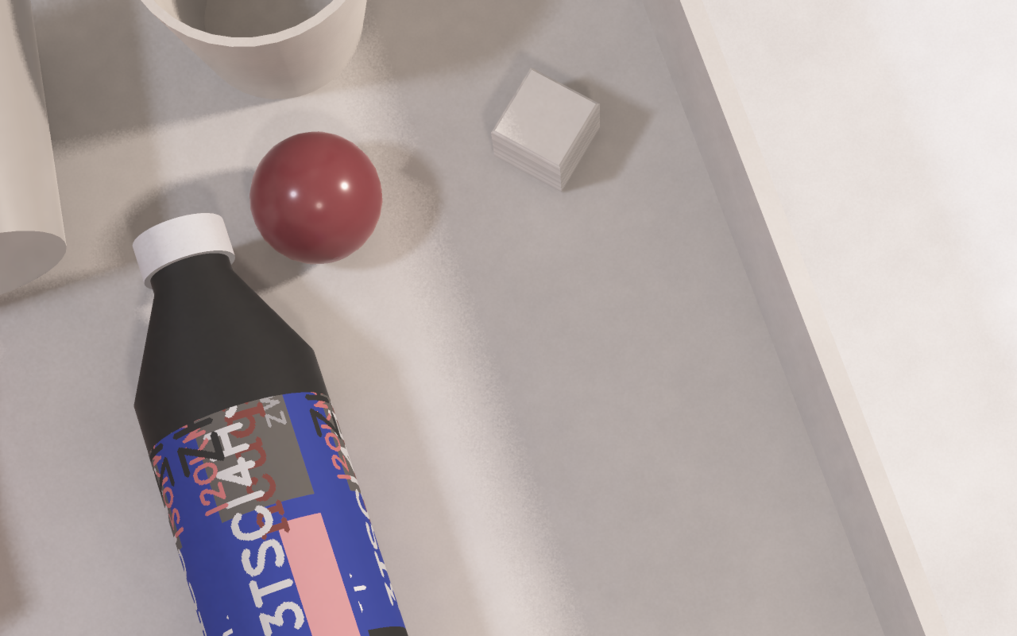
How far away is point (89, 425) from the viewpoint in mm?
784

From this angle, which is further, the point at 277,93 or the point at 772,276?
the point at 277,93

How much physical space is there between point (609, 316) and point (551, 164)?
54mm

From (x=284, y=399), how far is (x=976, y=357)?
226 mm

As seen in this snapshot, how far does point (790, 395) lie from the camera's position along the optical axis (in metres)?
0.778

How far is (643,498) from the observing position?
30.35 inches

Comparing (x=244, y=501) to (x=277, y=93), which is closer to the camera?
(x=244, y=501)

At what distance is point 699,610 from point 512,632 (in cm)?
6.0

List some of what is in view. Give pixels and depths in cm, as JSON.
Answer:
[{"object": "cube", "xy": [546, 129], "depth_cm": 77.7}]

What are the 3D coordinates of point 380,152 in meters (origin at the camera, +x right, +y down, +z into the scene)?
(-0.043, -0.055, 0.804)

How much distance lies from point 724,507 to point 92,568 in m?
0.203

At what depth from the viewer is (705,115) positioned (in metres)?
0.763

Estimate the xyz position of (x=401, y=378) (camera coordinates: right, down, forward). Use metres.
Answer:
(-0.035, 0.020, 0.784)

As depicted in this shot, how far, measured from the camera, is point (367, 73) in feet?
2.662

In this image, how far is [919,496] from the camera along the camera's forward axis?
30.35 inches

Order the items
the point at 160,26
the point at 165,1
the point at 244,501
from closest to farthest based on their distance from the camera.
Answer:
the point at 244,501, the point at 165,1, the point at 160,26

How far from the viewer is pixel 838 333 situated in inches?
30.92

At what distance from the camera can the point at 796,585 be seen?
30.00 inches
